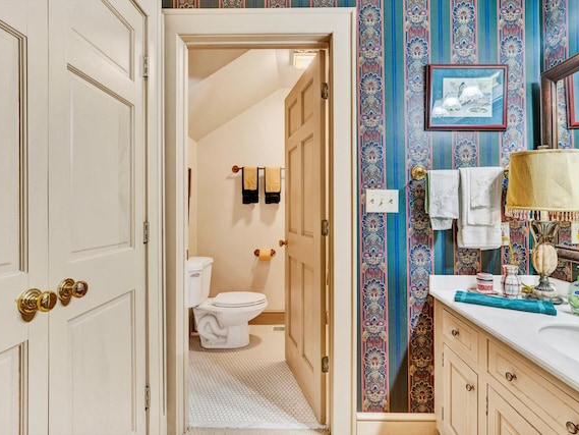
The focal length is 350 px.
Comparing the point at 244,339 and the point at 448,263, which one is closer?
the point at 448,263

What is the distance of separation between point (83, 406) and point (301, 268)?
4.16ft

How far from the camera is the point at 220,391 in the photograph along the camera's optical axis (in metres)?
2.18

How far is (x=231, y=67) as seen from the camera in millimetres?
2588

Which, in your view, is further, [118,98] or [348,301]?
[348,301]

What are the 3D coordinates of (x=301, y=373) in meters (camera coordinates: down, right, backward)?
(0.94, 0.07, -2.14)

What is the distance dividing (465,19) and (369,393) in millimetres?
1865

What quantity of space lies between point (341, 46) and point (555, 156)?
101 cm

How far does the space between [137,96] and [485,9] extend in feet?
5.45

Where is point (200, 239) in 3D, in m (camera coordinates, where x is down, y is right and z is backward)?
(0.21, -0.85, -3.42)

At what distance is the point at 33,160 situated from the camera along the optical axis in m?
0.92

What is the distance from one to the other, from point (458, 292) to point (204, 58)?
6.77 ft

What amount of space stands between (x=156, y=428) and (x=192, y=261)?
4.80 feet

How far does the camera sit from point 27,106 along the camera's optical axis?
0.90 metres

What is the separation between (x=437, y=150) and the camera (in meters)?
1.70

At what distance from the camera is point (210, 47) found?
178 centimetres

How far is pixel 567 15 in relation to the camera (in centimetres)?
153

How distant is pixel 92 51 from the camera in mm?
1151

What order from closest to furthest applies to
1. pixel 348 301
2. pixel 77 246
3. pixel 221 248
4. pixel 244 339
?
pixel 77 246 < pixel 348 301 < pixel 244 339 < pixel 221 248

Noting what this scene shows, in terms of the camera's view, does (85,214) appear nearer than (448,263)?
Yes

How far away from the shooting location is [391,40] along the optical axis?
1702mm

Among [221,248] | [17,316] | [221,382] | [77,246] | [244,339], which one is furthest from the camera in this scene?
[221,248]

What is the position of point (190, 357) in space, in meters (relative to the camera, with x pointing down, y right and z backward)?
(1.07, -0.76, -2.74)
